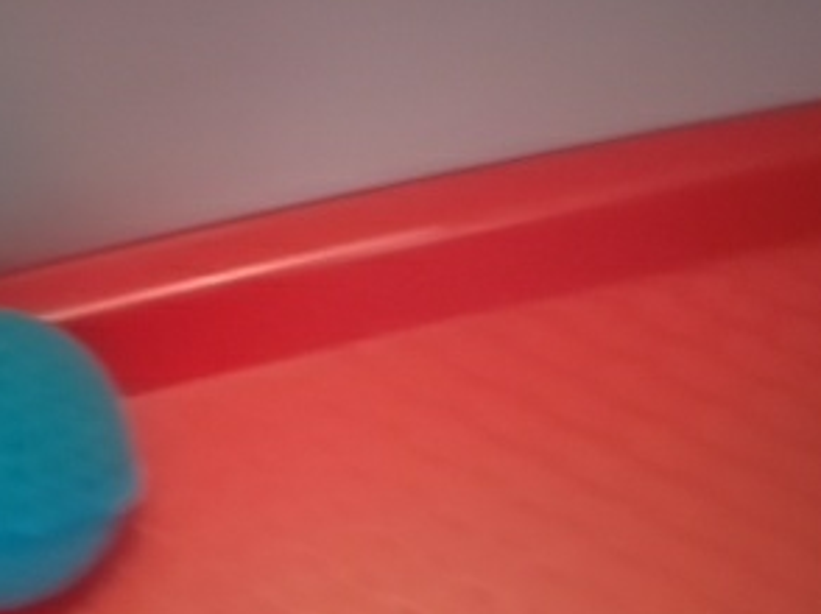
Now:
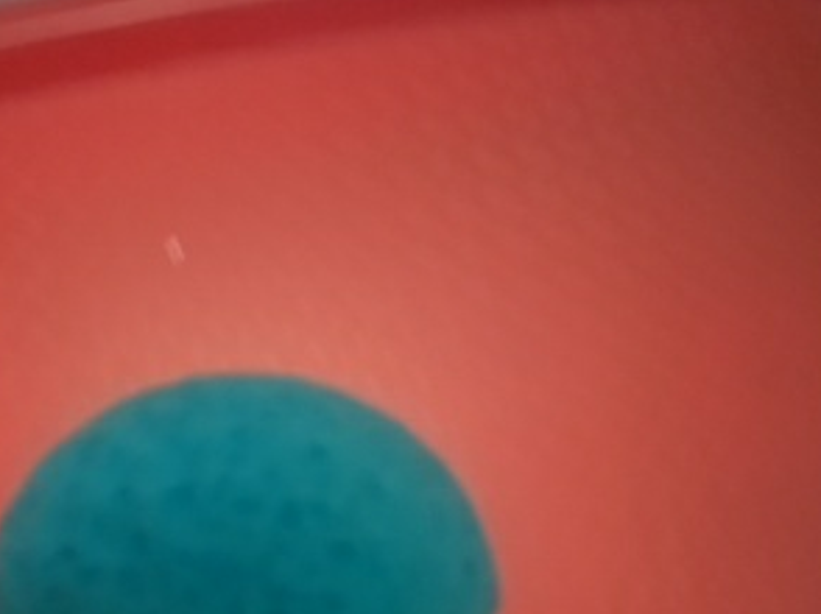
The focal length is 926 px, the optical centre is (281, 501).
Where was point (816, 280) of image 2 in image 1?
out of view
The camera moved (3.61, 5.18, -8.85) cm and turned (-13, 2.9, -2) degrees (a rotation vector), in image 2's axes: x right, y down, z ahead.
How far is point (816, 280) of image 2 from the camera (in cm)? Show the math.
Match in image 1: out of view, so can't triangulate
Estimated depth: about 24.3 cm
